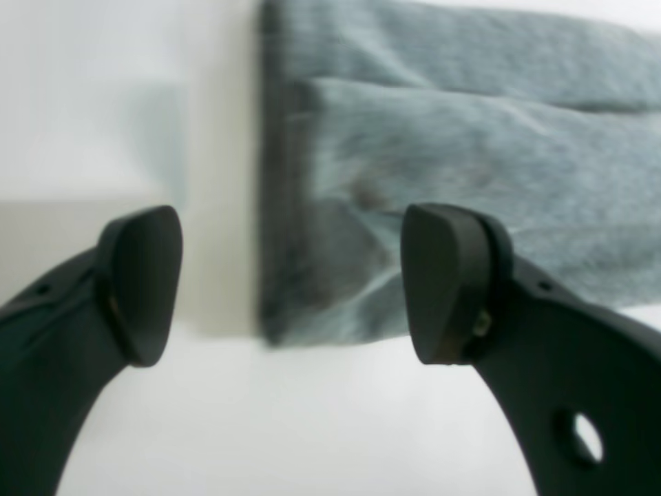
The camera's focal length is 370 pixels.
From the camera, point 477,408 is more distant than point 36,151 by 5.9cm.
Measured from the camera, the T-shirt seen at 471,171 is 13.7cm away.
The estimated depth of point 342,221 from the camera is 13.2cm.
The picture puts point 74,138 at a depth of 11.3cm.
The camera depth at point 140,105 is 11.8cm.
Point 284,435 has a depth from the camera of 14.3cm.
